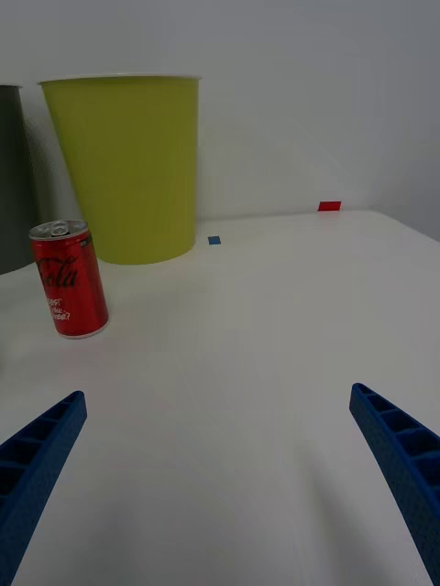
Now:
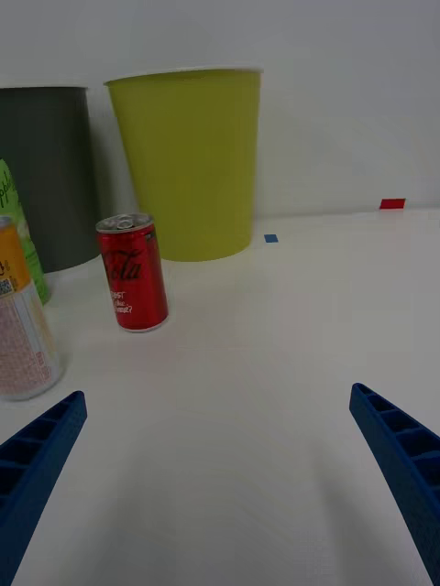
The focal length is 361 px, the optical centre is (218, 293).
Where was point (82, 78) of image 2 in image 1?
[14, 75]
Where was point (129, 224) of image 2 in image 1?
[64, 231]
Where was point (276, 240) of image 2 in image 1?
[219, 242]
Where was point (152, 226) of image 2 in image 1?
[88, 232]
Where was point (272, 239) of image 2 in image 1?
[216, 241]
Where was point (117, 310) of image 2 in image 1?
[55, 317]
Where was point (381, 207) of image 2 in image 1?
[320, 209]
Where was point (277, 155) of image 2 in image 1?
[219, 159]
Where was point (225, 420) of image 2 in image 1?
[161, 422]
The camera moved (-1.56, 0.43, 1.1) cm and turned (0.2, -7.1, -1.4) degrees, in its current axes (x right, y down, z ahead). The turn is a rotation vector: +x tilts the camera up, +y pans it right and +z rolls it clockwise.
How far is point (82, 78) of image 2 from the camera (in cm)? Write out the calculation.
In image 1: (14, 75)
Lens distortion: small
Without the rotation = (14, 75) rotated by (-0.2, 7.1, 1.4) degrees = (75, 85)
Shift in x = 75 − 82 = -7 px, too small to triangulate
Depth by eye ≈ 55.2 cm
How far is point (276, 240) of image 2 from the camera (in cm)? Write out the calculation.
In image 1: (219, 242)
Lens distortion: small
Without the rotation = (219, 242) rotated by (-0.2, 7.1, 1.4) degrees = (265, 243)
Shift in x = 265 − 276 = -11 px
Pixels from centre = 265 − 218 = 47 px
Depth = (focal length × move right − pixels from centre × move ahead) / shift = (361 × (-1.56) − 47 × 1.1) / (-11) = (-563.16 − 51.7) / (-11) = -614.86 / (-11) = 55.9 cm
